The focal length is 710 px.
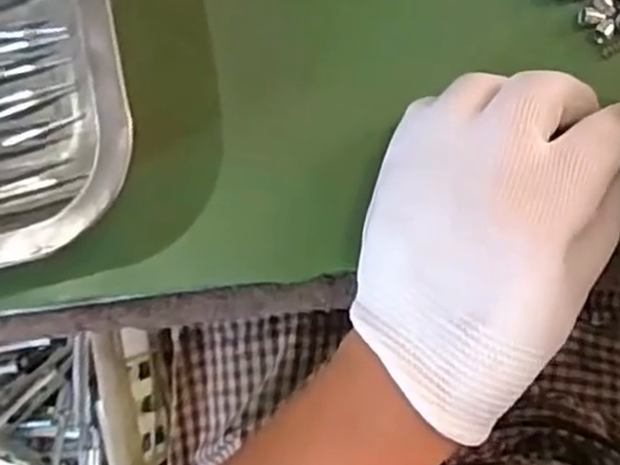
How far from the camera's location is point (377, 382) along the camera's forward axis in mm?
254

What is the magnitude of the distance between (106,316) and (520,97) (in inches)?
7.48

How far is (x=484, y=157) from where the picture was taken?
22.4 centimetres

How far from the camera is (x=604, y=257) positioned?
245 millimetres

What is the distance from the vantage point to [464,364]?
233 mm

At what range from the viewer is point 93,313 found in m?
0.319

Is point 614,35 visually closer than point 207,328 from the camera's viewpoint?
Yes

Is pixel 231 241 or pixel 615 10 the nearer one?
pixel 615 10

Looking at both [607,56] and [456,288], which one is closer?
[456,288]

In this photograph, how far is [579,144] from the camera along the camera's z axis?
0.730 ft

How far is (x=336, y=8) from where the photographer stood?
29.5 cm

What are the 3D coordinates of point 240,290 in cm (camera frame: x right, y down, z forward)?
(-2.5, 2.2, 30.6)

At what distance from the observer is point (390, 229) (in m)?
0.250

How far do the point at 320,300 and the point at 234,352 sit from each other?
18.7cm

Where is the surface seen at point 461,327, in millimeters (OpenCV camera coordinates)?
(49, 30, 231)

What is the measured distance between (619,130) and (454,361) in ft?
0.313

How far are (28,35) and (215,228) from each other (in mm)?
115

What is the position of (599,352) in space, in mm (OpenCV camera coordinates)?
(180, 75, 432)

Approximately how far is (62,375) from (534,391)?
45.0 centimetres

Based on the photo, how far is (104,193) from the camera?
0.275m

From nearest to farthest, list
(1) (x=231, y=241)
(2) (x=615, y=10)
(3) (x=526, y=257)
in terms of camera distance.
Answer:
(3) (x=526, y=257), (2) (x=615, y=10), (1) (x=231, y=241)

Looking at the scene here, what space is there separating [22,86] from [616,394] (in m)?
0.363

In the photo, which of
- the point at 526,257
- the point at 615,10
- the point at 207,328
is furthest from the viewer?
the point at 207,328
